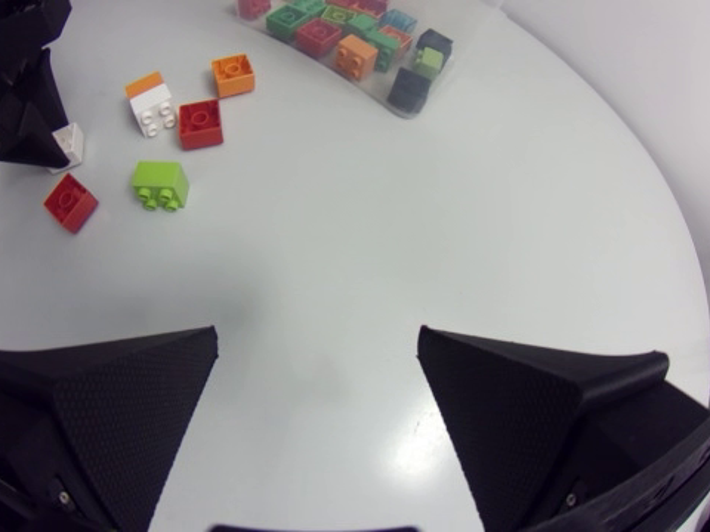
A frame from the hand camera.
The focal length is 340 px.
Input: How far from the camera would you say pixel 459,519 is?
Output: 19.4 centimeters
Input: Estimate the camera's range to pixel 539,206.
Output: 29.1 centimeters
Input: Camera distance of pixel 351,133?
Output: 26.1 centimeters
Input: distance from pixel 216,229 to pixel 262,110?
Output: 11.2 centimeters
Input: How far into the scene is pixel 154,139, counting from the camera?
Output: 22.0 centimeters
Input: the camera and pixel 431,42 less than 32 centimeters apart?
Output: Yes
